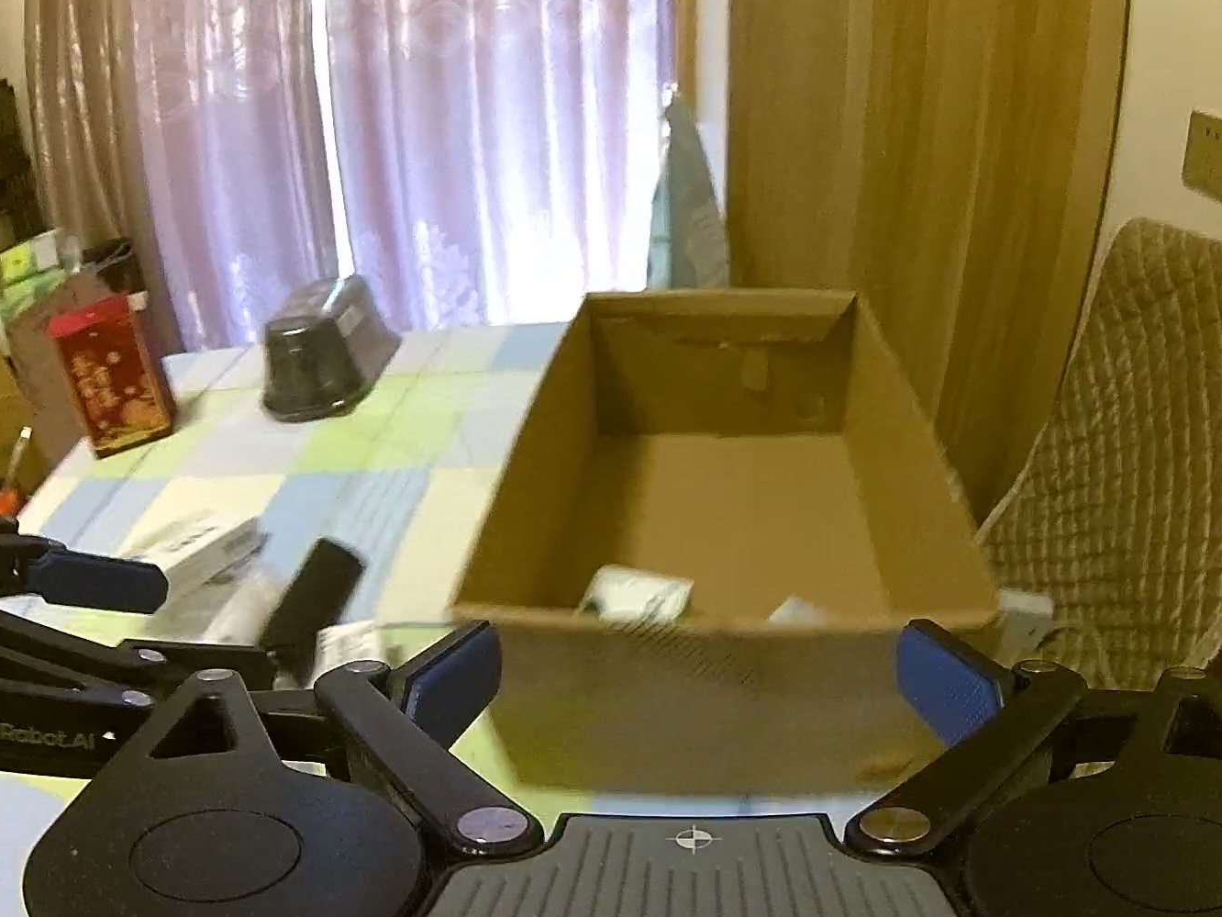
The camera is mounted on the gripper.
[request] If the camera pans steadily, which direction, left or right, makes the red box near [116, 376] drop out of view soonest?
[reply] right
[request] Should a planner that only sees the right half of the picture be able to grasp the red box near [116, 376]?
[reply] no
